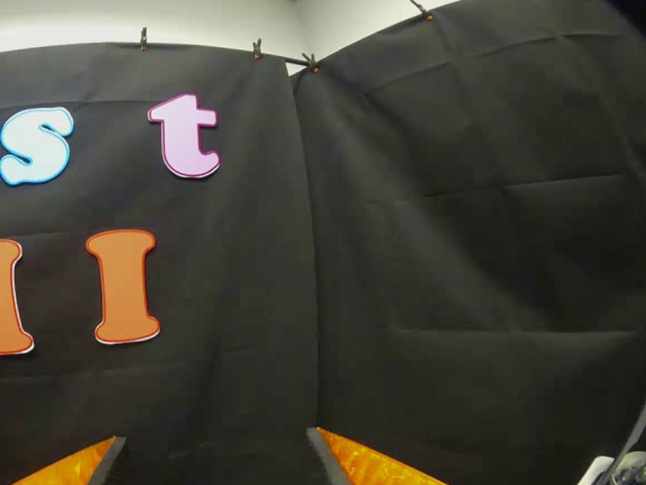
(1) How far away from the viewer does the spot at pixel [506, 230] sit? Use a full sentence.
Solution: The estimated depth of the spot at pixel [506, 230] from the camera is 763 millimetres.
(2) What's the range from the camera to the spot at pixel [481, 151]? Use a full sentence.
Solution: The image puts the spot at pixel [481, 151] at a depth of 785 millimetres.
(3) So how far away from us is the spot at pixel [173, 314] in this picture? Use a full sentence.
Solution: The range from the camera to the spot at pixel [173, 314] is 864 millimetres.
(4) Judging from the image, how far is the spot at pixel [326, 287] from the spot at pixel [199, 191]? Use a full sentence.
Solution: The 3D distance between the spot at pixel [326, 287] and the spot at pixel [199, 191] comes to 473 millimetres.
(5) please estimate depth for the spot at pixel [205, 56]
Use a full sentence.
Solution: The spot at pixel [205, 56] lies at roughly 1002 millimetres from the camera.
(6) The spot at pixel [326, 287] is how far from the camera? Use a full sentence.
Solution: In camera coordinates, the spot at pixel [326, 287] has a depth of 1058 millimetres.
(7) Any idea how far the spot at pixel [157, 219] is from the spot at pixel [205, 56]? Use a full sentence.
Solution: The real-world distance between the spot at pixel [157, 219] and the spot at pixel [205, 56] is approximately 644 millimetres.
